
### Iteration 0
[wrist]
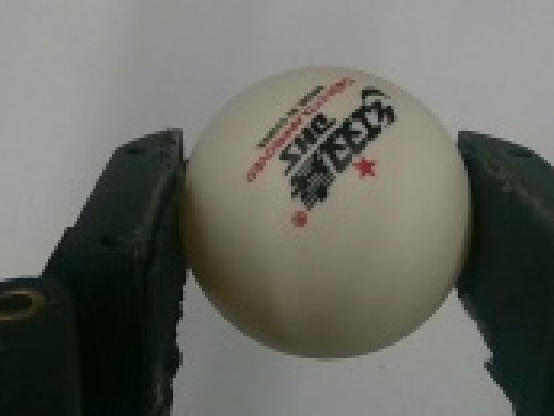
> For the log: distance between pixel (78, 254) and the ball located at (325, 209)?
26 mm

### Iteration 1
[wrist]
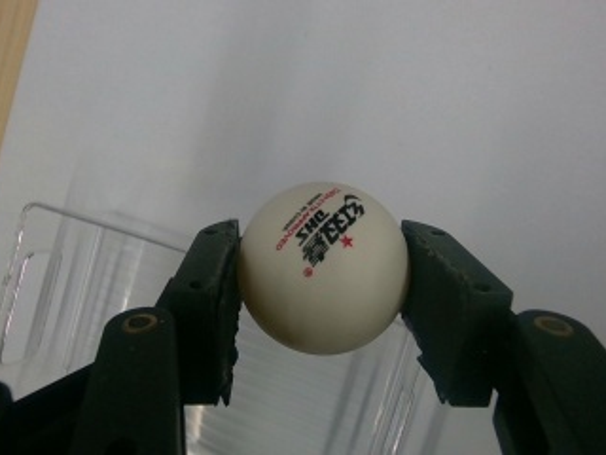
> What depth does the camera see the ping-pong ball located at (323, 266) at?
75 mm
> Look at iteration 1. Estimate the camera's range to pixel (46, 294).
346 mm
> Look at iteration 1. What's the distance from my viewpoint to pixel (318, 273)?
75 mm
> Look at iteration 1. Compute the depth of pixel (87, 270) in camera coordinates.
336 mm
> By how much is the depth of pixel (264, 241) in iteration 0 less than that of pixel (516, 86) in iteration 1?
194 mm
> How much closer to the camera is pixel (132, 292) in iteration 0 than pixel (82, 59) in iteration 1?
270 mm
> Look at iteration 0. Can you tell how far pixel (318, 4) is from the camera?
293 mm
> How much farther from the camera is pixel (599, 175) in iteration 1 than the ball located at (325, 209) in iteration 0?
187 mm
